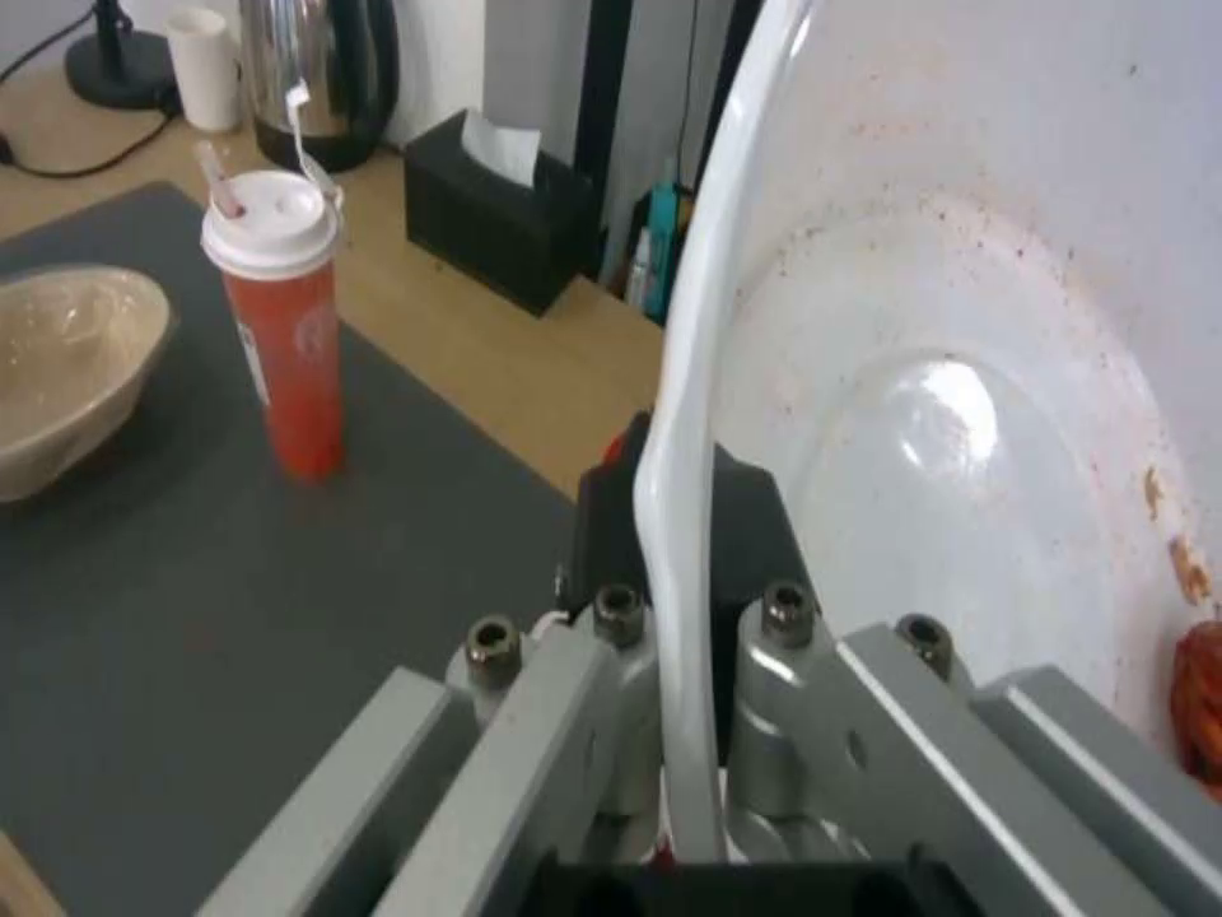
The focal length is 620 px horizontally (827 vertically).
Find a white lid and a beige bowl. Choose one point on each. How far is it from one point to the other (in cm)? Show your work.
White lid: pixel (287, 231), depth: about 43.3 cm
Beige bowl: pixel (83, 329), depth: about 54.6 cm
Offset in the image plane: about 24.6 cm
Depth offset = 54.6 - 43.3 = 11.3 cm
Total distance = sqrt(offset in the image plane^2 + depth offset^2) = sqrt(24.6^2 + 11.3^2) = 27.1 cm
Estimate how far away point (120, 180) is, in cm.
73.9
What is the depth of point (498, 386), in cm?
68.3
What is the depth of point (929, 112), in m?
0.162
